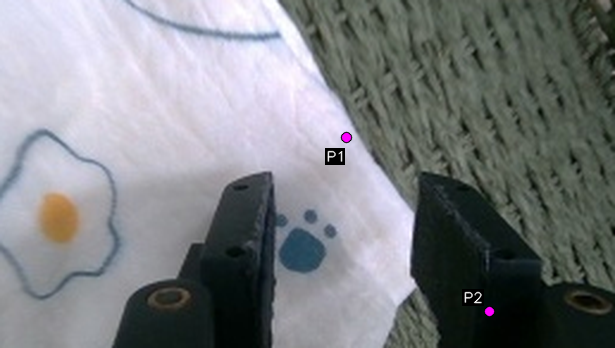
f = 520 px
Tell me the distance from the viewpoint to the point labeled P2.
Estimated at 2.9 in.
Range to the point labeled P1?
Around 5.6 in.
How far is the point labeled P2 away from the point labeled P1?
That's roughly 3.0 in.
